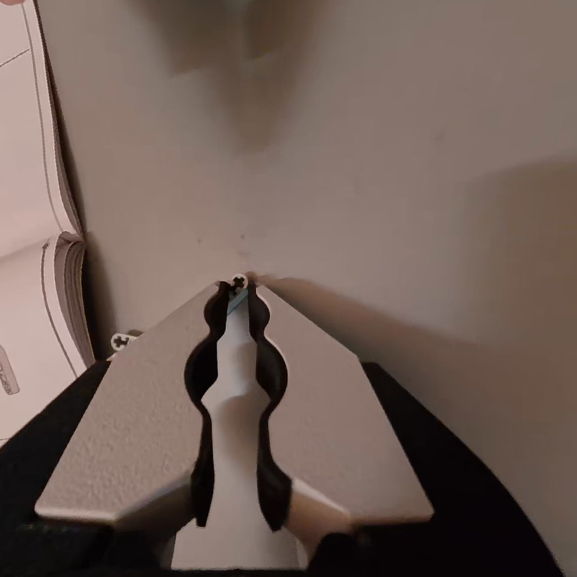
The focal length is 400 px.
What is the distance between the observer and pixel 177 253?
165 millimetres

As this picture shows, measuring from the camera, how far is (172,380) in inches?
3.41

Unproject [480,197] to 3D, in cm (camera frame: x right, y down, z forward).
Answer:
(6.2, -2.9, 14.8)

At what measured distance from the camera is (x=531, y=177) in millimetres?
146

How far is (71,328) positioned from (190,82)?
112mm

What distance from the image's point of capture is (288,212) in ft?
0.521

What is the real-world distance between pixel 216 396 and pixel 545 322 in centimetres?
11.6

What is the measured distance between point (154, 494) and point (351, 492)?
1.30 inches

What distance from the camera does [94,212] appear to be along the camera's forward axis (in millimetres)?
175

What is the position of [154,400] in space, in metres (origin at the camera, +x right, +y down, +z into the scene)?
(-0.029, 0.024, 0.081)

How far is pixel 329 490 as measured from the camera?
0.216 ft

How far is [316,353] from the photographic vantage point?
0.331 feet

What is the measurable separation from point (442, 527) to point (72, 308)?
0.147 meters

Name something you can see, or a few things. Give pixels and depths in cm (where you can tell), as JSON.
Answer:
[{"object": "grey table", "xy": [430, 111], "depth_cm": 15.3}, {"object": "light grey Lego beam", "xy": [238, 282]}]

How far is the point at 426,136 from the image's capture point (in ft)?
0.501
